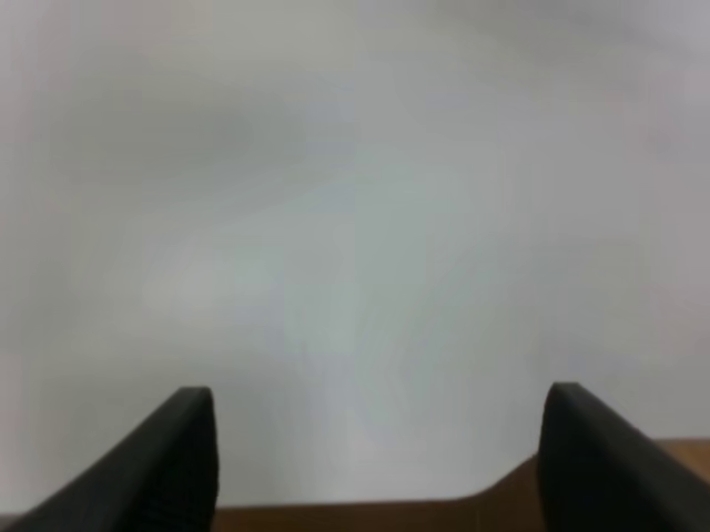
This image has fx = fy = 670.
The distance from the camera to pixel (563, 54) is 396 millimetres.
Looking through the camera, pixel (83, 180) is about 353 millimetres away.
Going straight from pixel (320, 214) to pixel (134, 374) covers 121 millimetres.
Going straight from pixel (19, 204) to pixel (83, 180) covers 33 millimetres.
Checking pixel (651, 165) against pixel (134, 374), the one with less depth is pixel (134, 374).
